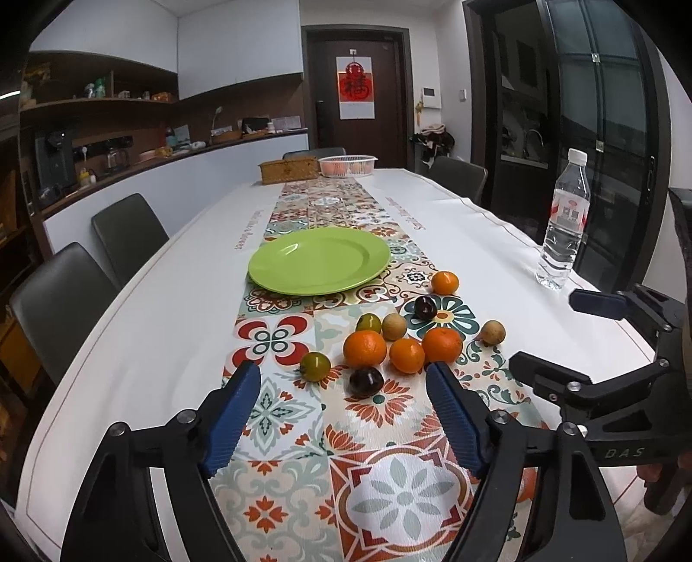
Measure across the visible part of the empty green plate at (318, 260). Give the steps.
True size ≈ 21.6 cm
Edge pixels: (247, 269), (390, 253)
Size in the image = √((390 - 247)² + (269 - 253)²) = 144 px
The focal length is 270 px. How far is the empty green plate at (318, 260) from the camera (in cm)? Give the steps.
Distance from the camera = focal length · true size / size in the image = 270 · 21.6 / 144 = 40.5 cm
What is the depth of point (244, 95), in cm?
167.4
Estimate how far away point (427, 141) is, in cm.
189.7
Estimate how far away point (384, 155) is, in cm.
233.6
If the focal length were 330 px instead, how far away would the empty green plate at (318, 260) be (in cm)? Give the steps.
Distance from the camera = focal length · true size / size in the image = 330 · 21.6 / 144 = 49.5 cm
